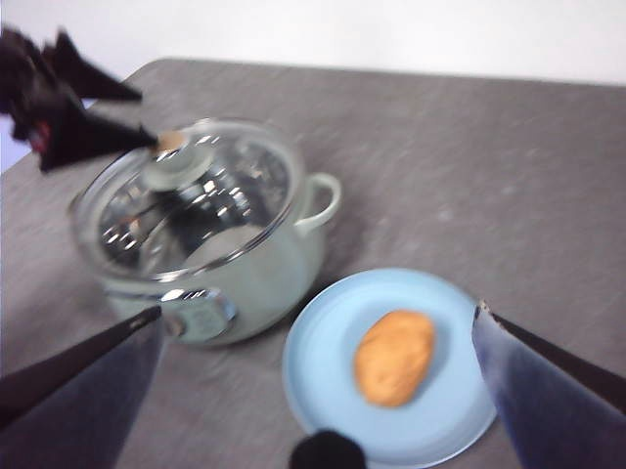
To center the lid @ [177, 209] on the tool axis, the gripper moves 17.3 centimetres to the left and 9.5 centimetres down.
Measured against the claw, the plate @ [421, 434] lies right.
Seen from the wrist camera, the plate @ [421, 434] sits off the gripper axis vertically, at 22.7 centimetres down.
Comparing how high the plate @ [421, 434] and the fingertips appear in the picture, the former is lower.
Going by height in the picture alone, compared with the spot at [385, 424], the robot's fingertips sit higher.
